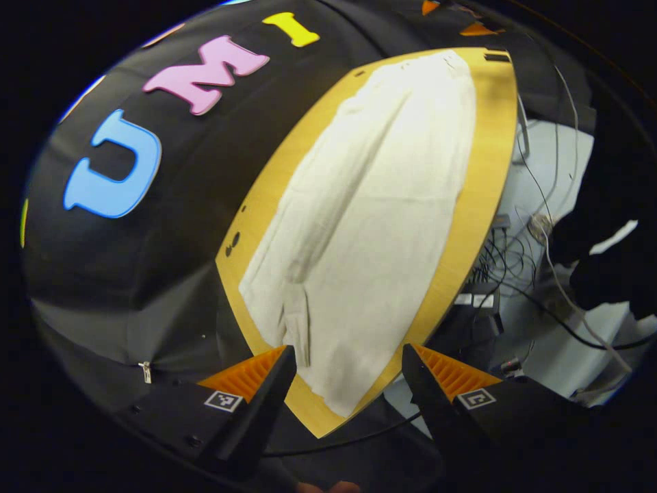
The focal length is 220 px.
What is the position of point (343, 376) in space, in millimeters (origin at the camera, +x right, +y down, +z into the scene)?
(15, 183, 227)

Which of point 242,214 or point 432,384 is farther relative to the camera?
point 242,214

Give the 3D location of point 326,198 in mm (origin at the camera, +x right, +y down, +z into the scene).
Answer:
(-4, -101, 395)

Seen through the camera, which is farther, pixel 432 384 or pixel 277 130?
pixel 277 130

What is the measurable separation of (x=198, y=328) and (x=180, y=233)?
382 millimetres

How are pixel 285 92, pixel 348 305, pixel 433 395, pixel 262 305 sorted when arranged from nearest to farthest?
pixel 433 395, pixel 348 305, pixel 262 305, pixel 285 92

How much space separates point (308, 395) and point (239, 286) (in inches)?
14.46

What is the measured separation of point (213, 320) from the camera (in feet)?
2.274

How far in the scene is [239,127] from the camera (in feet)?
1.958

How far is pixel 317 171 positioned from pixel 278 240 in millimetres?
191

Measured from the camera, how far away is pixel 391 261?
26.3cm

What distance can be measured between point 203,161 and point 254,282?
49.1 centimetres

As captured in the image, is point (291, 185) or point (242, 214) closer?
point (291, 185)

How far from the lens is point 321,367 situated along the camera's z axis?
25.6 centimetres

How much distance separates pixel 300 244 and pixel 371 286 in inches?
7.17

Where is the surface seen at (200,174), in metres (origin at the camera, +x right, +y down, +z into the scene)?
(-0.430, -0.268, 0.603)

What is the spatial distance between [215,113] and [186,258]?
573 mm

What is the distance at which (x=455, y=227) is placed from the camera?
0.217m

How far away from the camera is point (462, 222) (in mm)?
213

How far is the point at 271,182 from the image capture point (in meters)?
0.649

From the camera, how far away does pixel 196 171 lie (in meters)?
0.587

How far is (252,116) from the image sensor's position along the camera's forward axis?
59.9 centimetres

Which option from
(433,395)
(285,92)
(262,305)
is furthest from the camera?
(285,92)
